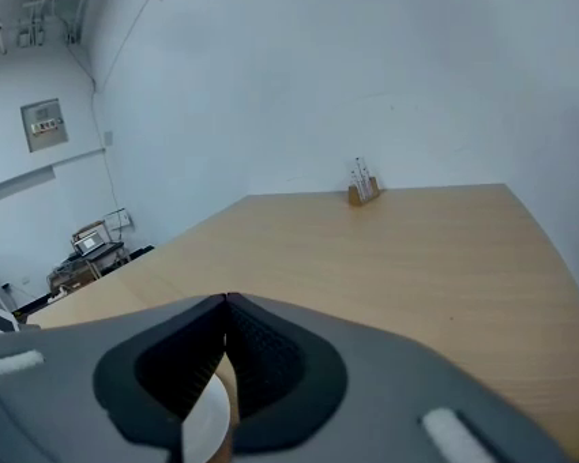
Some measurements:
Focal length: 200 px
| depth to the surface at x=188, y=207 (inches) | 48.3 |
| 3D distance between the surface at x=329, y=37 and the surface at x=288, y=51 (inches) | 5.6 |
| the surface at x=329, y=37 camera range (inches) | 18.4 |
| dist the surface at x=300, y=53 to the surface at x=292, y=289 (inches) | 26.6 |
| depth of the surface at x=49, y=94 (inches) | 31.6 |
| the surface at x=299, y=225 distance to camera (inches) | 22.3 |
